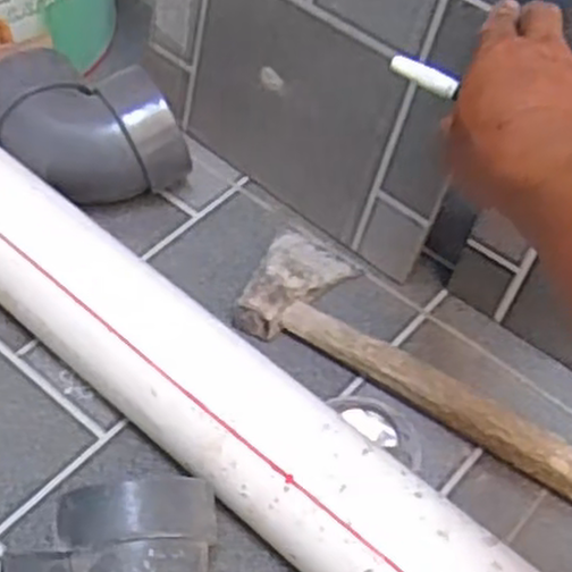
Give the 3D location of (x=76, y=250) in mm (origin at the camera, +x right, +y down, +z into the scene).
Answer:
(-142, -24, 574)

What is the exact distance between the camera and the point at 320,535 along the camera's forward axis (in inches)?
18.48

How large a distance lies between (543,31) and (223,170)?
0.335 m

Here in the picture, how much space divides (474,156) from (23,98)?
38.9 centimetres

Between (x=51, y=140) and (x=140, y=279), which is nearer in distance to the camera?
(x=140, y=279)

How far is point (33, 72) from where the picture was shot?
0.679m

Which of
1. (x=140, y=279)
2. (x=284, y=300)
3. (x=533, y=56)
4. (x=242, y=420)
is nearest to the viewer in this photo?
(x=533, y=56)

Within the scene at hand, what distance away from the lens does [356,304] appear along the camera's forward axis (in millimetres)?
667

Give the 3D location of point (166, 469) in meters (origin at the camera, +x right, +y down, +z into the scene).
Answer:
(-0.081, 0.124, 0.564)

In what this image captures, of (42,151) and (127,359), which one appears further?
(42,151)

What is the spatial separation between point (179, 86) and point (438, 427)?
37.0cm

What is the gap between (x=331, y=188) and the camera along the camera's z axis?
2.267ft

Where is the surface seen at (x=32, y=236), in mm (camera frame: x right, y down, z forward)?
(-174, -34, 579)

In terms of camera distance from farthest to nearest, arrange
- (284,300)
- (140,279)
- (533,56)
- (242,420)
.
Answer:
(284,300)
(140,279)
(242,420)
(533,56)

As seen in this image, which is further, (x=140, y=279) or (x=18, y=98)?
(x=18, y=98)

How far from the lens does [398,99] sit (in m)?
0.620

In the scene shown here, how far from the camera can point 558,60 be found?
445 mm

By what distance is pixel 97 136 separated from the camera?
666 mm

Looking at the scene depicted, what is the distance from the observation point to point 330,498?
47.1 cm

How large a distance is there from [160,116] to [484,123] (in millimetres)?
302

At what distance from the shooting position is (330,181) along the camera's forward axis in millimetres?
690

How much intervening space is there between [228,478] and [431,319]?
0.242 meters

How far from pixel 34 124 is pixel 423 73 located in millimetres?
324
